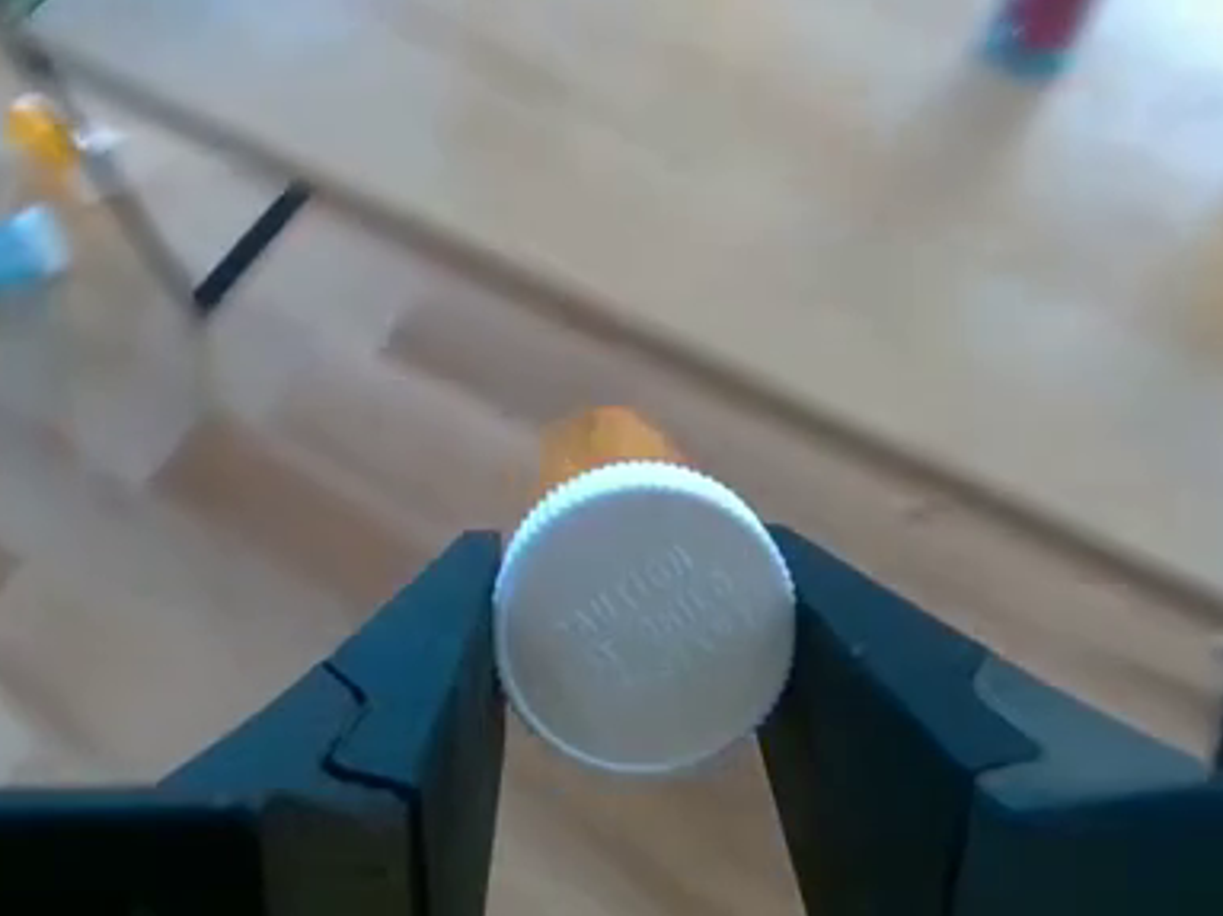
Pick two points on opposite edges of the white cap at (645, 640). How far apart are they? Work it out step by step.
Actual size ≈ 2.7 cm
Endpoints: (645, 464), (645, 773)
Size in the image = 773 - 464 = 309 px
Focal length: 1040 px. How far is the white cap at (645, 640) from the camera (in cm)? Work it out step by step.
Distance = focal length · actual size / size in the image = 1040 · 2.7 / 309 = 9.1 cm
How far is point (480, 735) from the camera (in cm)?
8.1
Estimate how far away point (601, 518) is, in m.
0.087
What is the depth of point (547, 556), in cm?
8.8
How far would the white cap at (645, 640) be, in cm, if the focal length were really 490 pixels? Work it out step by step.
Distance = focal length · actual size / size in the image = 490 · 2.7 / 309 = 4.3 cm
